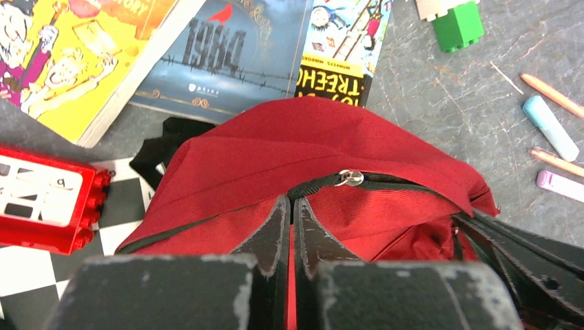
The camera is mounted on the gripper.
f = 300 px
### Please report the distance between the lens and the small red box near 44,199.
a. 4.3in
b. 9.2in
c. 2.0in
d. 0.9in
b

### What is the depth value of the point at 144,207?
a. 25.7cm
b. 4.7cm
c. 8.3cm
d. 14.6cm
a

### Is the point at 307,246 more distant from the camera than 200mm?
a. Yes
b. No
b

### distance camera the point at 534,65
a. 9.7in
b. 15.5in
b

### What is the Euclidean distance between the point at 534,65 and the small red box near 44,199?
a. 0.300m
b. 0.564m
b

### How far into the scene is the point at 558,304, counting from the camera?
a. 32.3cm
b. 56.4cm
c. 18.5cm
c

